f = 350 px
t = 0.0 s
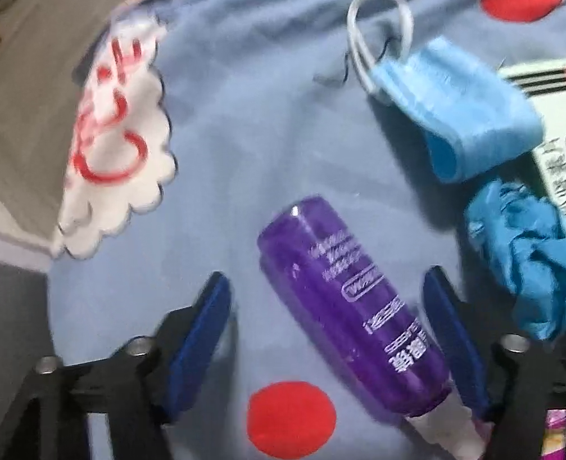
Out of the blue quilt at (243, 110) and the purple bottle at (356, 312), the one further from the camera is the blue quilt.
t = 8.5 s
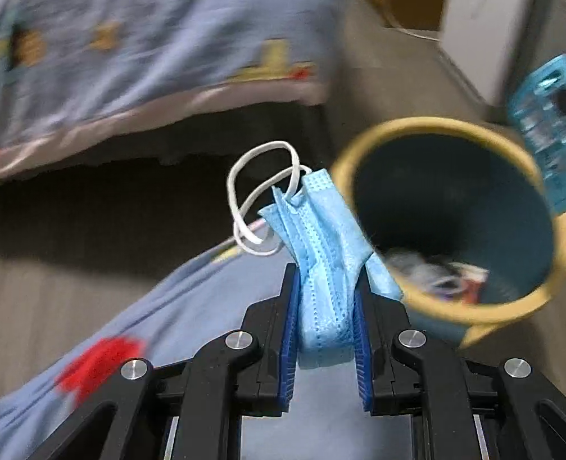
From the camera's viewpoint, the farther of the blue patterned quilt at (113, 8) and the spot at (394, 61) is the spot at (394, 61).
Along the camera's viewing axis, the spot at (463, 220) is 45cm out.
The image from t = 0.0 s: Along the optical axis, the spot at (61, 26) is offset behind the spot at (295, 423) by 44cm.
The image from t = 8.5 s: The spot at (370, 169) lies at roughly 37cm from the camera.
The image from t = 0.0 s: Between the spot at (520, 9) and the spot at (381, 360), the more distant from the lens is the spot at (520, 9).
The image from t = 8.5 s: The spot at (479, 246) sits 45cm from the camera.
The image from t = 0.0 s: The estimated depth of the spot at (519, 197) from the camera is 12cm.
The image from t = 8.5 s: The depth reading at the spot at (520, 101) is 19cm.
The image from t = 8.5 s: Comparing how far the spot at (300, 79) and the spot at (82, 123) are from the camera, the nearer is the spot at (300, 79).
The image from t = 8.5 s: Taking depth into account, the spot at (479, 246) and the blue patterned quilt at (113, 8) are 59cm apart.
